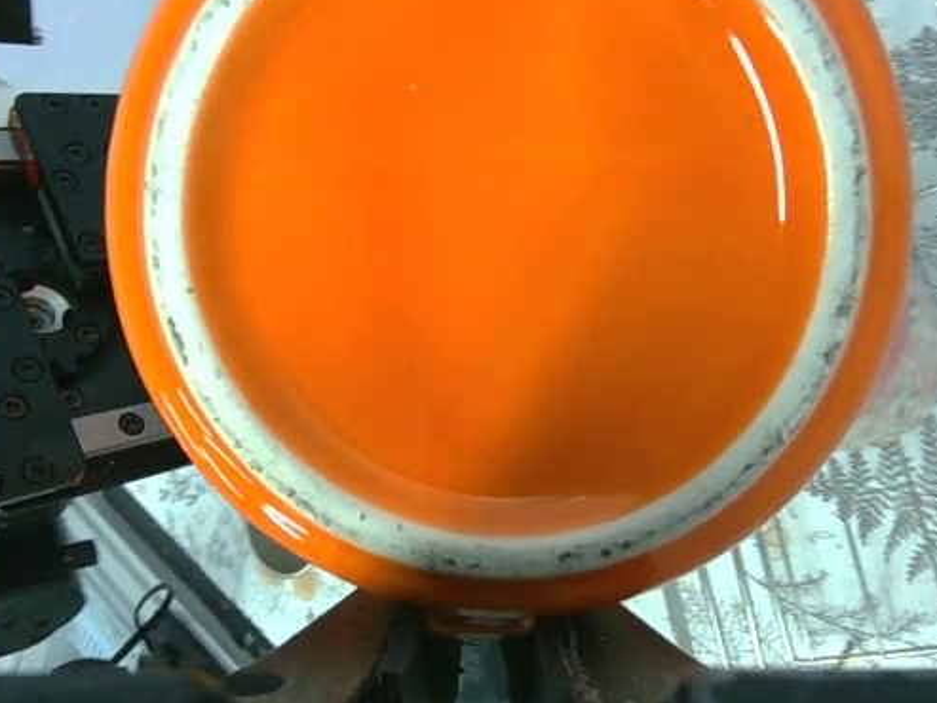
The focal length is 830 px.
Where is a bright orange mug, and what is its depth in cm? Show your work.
Location: (510, 190)
Opposite edges: (114, 289), (905, 289)
Size in pixels = 905 − 114 = 791 px
Actual size ≈ 8.6 cm
Distance = focal length × actual size ÷ size in pixels = 830 × 8.6 ÷ 791 = 9.0 cm
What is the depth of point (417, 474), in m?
0.092
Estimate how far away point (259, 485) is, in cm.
8.9
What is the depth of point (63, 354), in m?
0.194
